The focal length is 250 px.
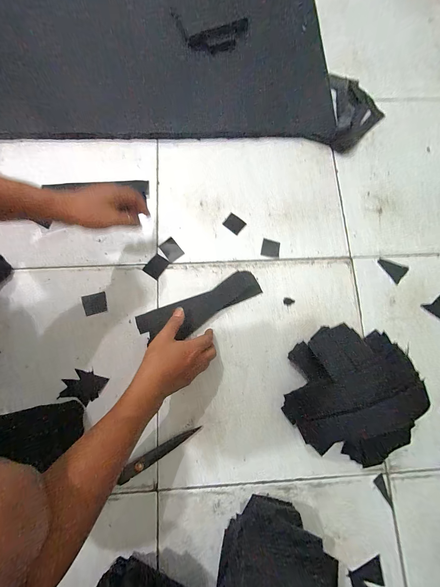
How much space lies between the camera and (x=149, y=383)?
0.336m

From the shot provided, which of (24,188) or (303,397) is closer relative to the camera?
(24,188)

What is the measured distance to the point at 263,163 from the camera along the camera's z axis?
1.754 feet

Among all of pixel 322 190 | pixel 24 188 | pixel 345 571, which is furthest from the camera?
pixel 322 190

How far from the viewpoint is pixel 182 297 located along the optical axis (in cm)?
47.9

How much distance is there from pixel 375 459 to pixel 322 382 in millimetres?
138

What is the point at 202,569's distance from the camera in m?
0.385

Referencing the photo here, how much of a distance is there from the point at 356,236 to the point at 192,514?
0.599 m

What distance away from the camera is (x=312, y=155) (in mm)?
551

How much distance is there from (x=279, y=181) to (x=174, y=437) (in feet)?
1.789

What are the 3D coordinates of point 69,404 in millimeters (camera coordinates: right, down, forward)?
(-263, 194, 430)

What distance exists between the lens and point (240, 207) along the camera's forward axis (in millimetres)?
517

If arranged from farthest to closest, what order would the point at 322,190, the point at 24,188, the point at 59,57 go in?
the point at 59,57 > the point at 322,190 > the point at 24,188

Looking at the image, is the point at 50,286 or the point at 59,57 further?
the point at 59,57

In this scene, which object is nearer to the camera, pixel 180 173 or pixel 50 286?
pixel 50 286

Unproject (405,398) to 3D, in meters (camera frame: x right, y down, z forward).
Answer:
(0.299, 0.170, 0.396)

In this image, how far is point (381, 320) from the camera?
0.479 meters

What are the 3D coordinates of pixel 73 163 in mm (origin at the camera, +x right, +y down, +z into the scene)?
(-333, -294, 558)

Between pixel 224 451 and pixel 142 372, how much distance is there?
21.9 cm

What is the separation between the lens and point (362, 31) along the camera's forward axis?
2.494ft

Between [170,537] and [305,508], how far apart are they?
227 millimetres

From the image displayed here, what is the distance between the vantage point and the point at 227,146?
543 mm

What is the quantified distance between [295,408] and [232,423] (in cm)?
11.4
